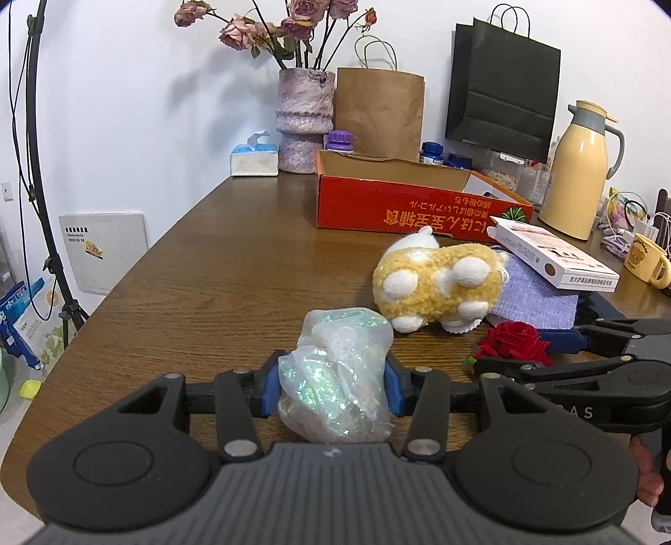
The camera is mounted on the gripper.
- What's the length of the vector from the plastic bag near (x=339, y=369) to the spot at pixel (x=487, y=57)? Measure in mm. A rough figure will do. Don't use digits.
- seven hundred fifty-two millimetres
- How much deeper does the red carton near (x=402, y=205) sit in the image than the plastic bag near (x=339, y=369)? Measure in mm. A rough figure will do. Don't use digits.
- two hundred sixty-seven millimetres
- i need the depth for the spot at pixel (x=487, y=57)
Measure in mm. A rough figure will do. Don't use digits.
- five hundred eleven millimetres
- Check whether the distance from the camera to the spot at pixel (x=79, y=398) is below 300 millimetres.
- yep
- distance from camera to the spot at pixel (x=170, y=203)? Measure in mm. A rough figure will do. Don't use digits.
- eight hundred five millimetres
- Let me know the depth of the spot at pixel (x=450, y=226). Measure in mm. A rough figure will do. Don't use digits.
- four hundred five millimetres
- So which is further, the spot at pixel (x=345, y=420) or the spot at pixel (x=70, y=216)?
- the spot at pixel (x=70, y=216)
